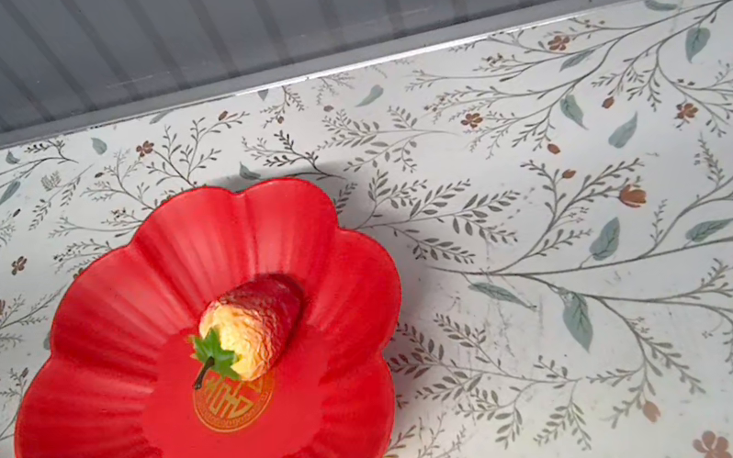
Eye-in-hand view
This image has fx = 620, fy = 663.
Operator: Quick one: the spot at (569, 373) or the spot at (187, 148), which is farther out from the camera? Reply in plain English.
Robot: The spot at (187, 148) is further away.
Operator: Okay, the spot at (424, 195) versus the spot at (732, 260): which one's closer to the camera? Reply in plain English.
Robot: Going with the spot at (732, 260).
Operator: From the camera, how far is the spot at (266, 139)? Reply in plain English.
Robot: It's about 52.5 centimeters away.
